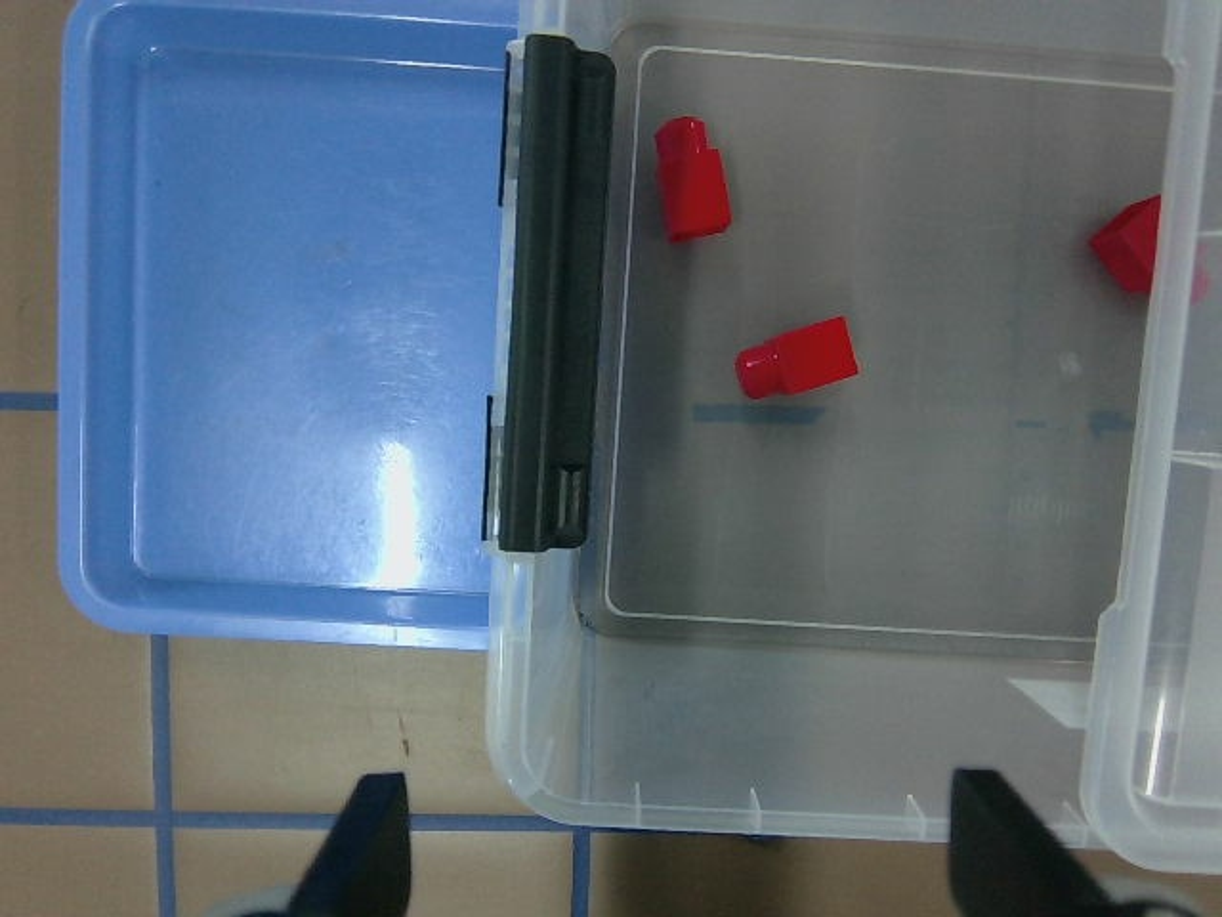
What is the real-world size of the red block at pixel (x=808, y=358) at its longest? (in meters) 0.058 m
Depth reading at the red block at pixel (x=808, y=358)? (in meters) 0.449 m
Could you tell me whether the red block at pixel (x=808, y=358) would fit into a gap 0.02 m wide? Write 1 for yes and 0 for no. 0
